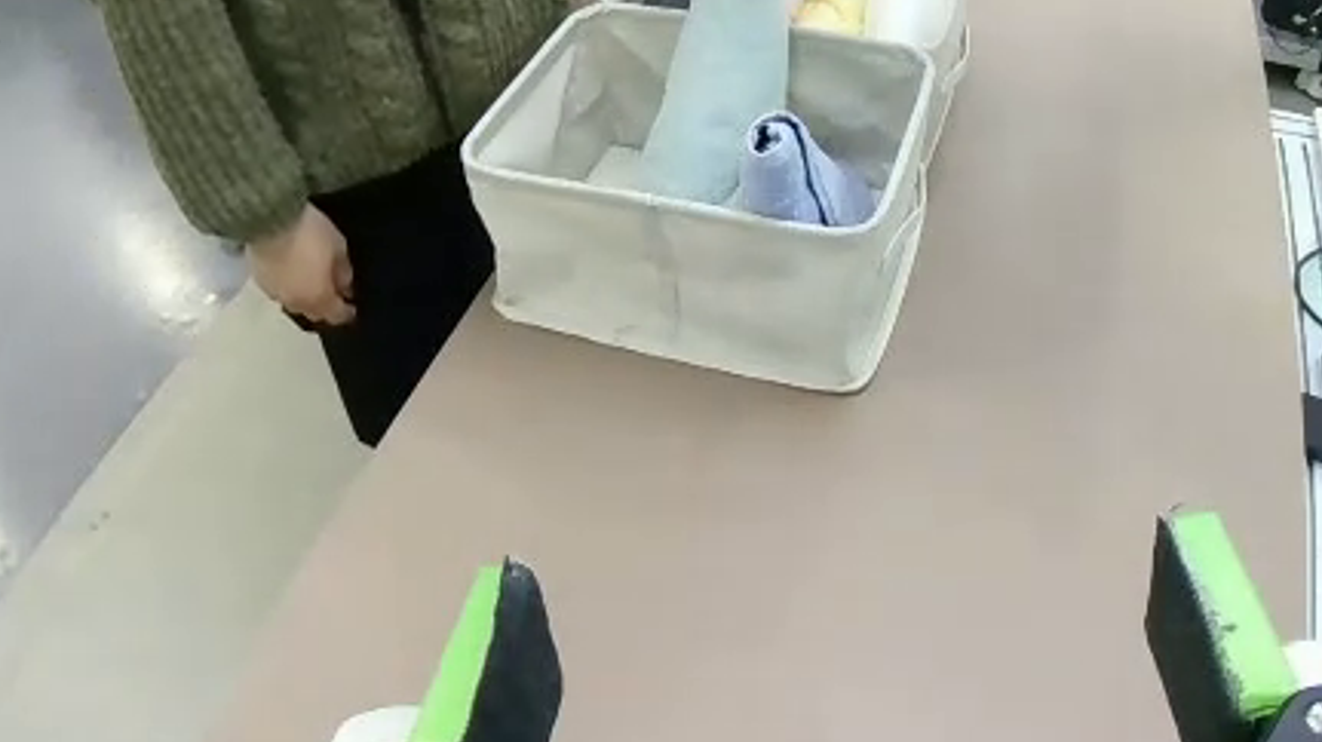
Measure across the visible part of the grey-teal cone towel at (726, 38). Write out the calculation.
True span ≈ 7.7 cm
Edges: (681, 24), (789, 58)
Span in pixels = sqrt((789 - 681)^2 + (58 - 24)^2) = 113 px
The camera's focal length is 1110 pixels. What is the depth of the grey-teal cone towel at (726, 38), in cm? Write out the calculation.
Distance = focal length * true span / span in pixels = 1110 * 7.7 / 113 = 75.6 cm
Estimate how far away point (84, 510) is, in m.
1.680
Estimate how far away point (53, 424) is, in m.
1.846
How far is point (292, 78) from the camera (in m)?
0.788
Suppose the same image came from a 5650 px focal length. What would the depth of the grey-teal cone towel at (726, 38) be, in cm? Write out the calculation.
Distance = focal length * true span / span in pixels = 5650 * 7.7 / 113 = 385.0 cm
